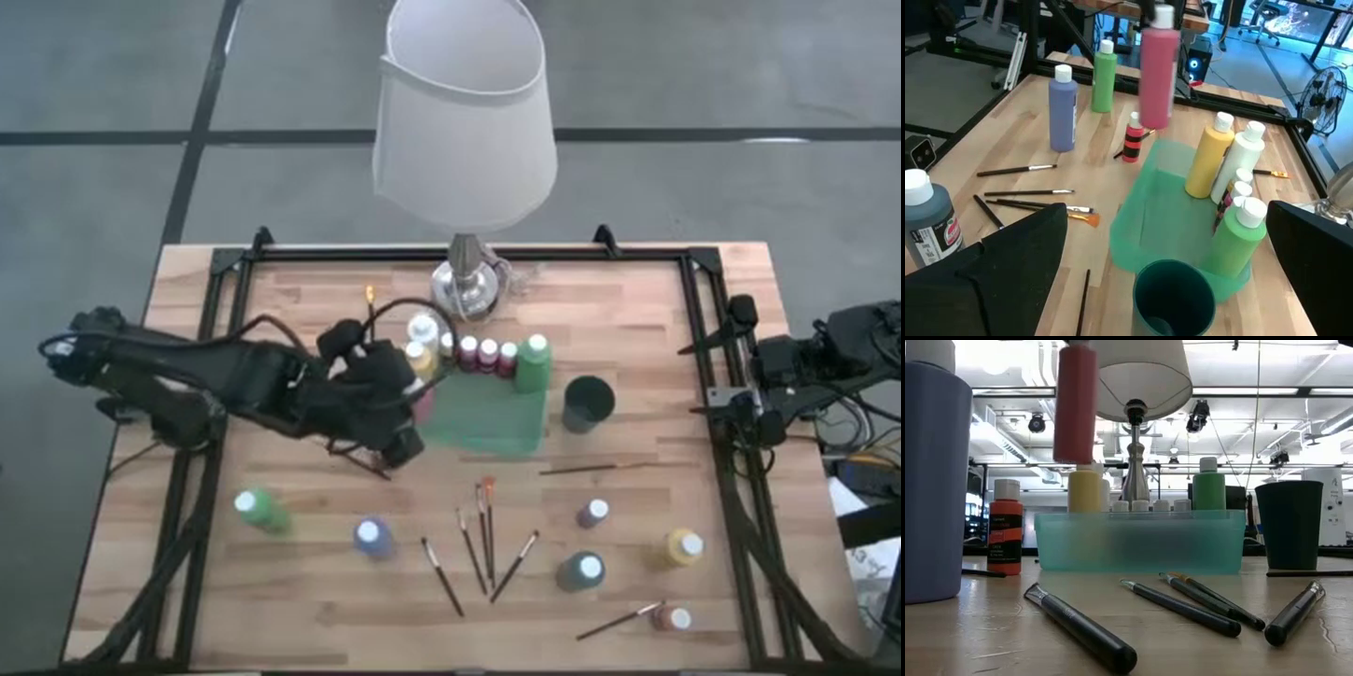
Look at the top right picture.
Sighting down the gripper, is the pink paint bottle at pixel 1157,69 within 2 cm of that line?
no
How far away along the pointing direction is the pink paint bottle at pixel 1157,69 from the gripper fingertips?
31.8 cm
